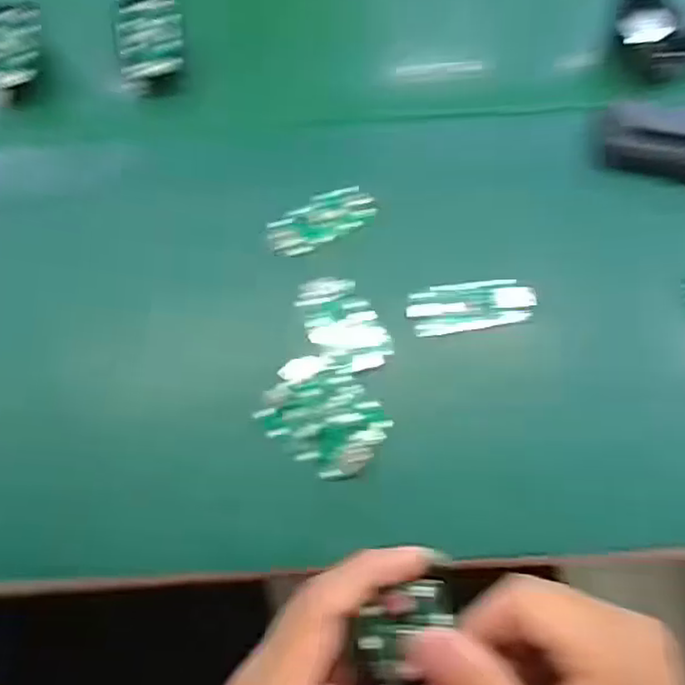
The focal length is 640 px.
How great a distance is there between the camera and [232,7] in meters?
0.69

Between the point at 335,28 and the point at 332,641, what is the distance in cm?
67.2

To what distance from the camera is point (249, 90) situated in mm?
729

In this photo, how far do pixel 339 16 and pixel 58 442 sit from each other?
2.133 feet

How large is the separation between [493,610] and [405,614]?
0.03 metres

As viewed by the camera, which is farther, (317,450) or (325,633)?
(317,450)

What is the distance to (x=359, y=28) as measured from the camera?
72.0cm

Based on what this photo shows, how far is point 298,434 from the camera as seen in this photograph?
0.36 metres

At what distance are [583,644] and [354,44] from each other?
67.7 cm

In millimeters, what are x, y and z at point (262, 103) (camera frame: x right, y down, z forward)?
(-95, -281, 738)

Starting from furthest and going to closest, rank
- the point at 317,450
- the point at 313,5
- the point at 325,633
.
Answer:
the point at 313,5 → the point at 317,450 → the point at 325,633

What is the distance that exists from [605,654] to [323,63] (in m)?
0.68

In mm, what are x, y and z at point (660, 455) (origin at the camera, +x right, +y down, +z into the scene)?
(386, 137, 794)

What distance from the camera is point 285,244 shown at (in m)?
0.40

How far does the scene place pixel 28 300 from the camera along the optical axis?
82.4 cm

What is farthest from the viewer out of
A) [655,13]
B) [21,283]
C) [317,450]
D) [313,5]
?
[21,283]

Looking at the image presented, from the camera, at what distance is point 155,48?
0.48 m

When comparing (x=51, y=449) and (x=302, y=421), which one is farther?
(x=51, y=449)

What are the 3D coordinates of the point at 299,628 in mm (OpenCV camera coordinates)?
(-15, 100, 232)

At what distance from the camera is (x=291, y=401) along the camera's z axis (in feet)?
1.21

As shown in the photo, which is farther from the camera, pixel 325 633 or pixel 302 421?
pixel 302 421

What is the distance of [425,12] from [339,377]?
1.751 ft

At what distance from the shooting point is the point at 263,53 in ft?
2.34
